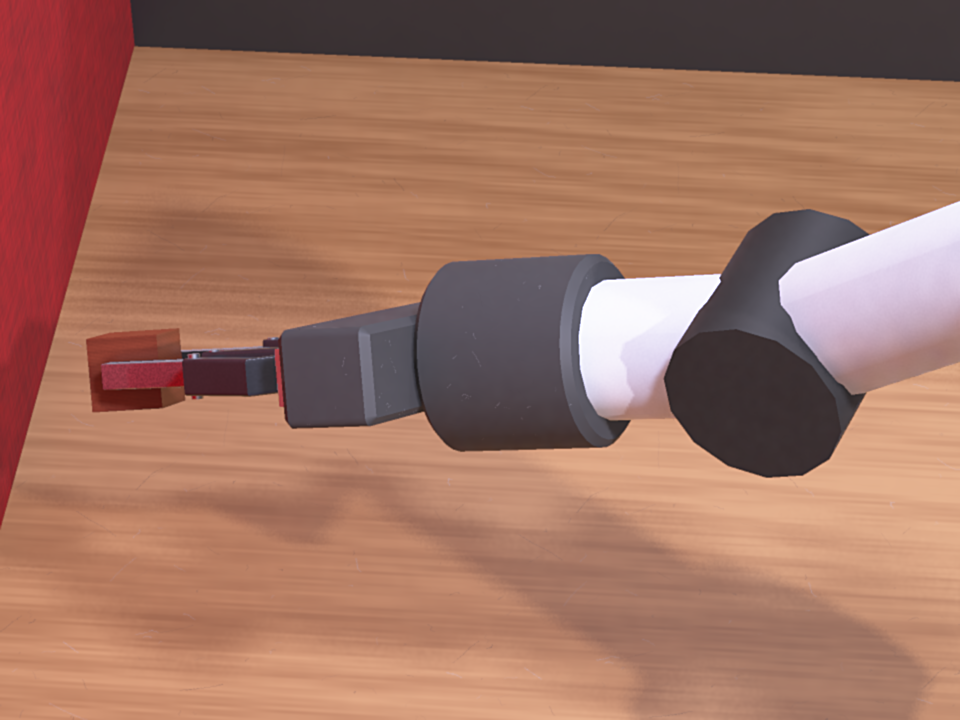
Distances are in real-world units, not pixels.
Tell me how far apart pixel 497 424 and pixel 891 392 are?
36.4 cm

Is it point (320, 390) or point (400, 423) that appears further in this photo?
point (400, 423)

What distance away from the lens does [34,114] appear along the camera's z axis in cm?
151.1

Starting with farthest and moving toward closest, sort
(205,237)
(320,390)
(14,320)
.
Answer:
(205,237) > (14,320) > (320,390)

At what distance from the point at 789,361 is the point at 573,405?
9.0 cm

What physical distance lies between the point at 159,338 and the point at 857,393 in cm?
28.6

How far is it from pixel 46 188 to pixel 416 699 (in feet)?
1.021

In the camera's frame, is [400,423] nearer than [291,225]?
Yes

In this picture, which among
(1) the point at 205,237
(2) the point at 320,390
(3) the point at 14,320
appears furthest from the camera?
(1) the point at 205,237

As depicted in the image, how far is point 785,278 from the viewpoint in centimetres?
117.7

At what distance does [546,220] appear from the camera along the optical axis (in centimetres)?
163.8

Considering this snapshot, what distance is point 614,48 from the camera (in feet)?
5.650

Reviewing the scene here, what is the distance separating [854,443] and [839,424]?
13.88 inches

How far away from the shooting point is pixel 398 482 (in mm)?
1502

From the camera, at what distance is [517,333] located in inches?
47.70

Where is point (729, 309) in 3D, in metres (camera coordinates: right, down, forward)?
(0.086, -0.017, 1.173)

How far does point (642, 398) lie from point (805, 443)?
0.064 meters

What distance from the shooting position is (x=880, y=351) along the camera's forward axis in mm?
1140

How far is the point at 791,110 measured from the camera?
5.580ft

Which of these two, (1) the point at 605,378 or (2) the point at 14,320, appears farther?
(2) the point at 14,320

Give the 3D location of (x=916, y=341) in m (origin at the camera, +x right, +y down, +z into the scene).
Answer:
(0.145, -0.006, 1.126)

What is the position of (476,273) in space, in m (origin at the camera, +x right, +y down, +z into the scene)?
(-0.001, -0.032, 1.236)

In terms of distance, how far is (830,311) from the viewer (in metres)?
1.148
